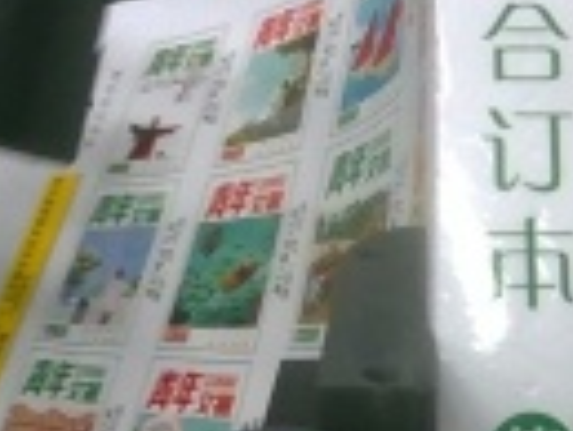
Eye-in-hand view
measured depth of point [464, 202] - 9.2 centimetres
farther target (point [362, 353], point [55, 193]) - Point [55, 193]
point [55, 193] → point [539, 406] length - 14.9 centimetres
